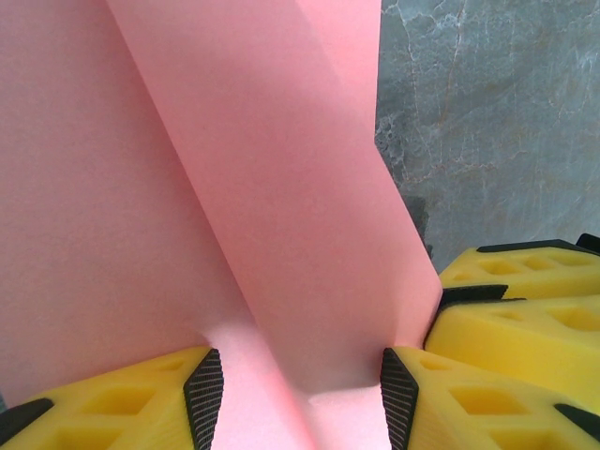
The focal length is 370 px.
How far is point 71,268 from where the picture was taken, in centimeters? It's 6.8 cm away.
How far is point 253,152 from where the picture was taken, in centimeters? It's 7.7 cm away.
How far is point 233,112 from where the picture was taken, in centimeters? It's 7.3 cm away.
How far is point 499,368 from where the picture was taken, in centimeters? It's 8.3 cm away.
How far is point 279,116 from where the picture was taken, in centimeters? It's 7.8 cm away.
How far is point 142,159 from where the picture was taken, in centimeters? It's 7.1 cm away.
